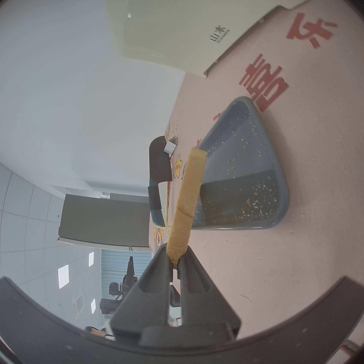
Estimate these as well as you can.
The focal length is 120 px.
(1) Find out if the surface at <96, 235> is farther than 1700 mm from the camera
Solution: no
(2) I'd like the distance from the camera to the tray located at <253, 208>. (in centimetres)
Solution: about 8.7 cm
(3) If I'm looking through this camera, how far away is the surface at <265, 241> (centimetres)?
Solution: about 7.4 cm
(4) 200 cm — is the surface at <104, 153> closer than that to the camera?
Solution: yes
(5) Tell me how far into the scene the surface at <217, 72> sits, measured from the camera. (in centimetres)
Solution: about 14.9 cm
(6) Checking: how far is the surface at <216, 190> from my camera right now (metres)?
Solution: about 0.138 m
